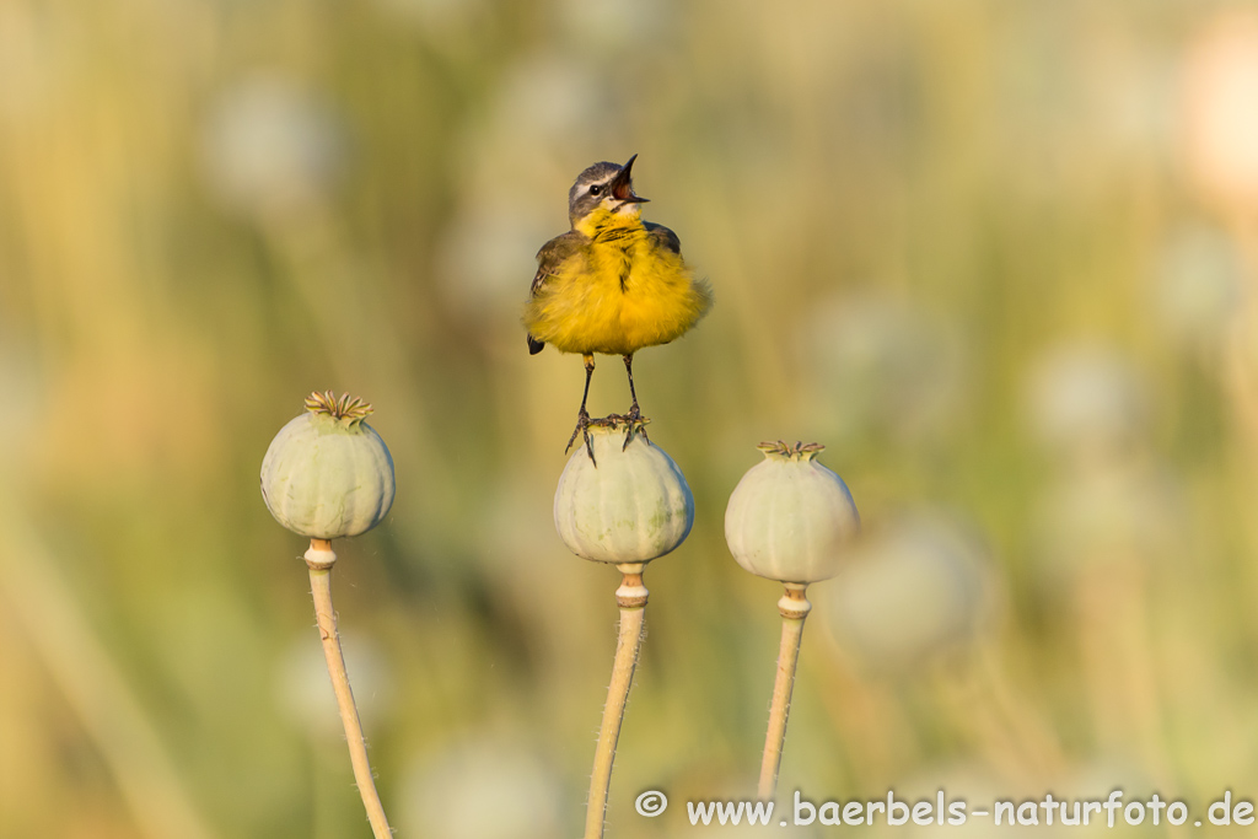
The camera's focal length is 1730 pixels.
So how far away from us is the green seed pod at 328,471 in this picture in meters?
0.539 m
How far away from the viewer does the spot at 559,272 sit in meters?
0.637 m
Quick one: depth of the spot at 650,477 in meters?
0.543 m
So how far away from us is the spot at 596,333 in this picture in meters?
0.620 m
